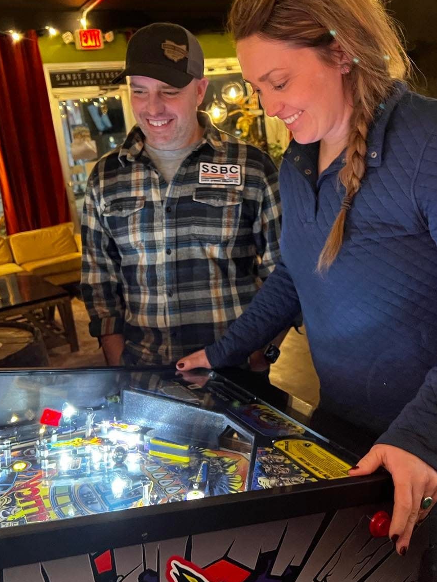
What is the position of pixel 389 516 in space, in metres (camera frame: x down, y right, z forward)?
(0.29, 0.22, 0.82)

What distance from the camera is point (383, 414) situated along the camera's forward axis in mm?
1089

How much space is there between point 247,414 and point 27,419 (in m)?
0.48

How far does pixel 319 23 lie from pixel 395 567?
0.82 metres

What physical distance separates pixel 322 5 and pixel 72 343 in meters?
4.22

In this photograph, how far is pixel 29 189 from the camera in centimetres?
740

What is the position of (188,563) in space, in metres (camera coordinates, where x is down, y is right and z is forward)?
(0.33, -0.04, 0.78)

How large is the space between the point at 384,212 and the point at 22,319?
3.97 meters

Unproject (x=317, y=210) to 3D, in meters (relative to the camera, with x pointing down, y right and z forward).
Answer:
(-0.14, 0.18, 1.11)

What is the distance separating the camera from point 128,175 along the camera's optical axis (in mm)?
1794

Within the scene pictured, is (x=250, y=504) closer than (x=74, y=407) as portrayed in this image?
Yes

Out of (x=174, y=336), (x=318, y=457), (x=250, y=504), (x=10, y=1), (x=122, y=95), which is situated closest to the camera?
(x=250, y=504)

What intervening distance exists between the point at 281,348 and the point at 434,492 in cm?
363

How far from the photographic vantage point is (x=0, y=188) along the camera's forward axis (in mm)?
7461

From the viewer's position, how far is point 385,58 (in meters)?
1.03

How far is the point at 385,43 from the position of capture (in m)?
1.03

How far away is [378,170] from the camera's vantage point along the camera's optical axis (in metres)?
0.99

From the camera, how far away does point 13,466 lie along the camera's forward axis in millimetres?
1141

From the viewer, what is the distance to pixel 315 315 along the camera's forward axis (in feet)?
3.80

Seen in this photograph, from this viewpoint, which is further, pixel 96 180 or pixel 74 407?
pixel 96 180

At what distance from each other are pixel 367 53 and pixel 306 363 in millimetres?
3250

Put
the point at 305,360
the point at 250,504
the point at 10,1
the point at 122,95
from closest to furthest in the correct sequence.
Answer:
the point at 250,504
the point at 305,360
the point at 10,1
the point at 122,95

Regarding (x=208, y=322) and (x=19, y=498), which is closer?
(x=19, y=498)
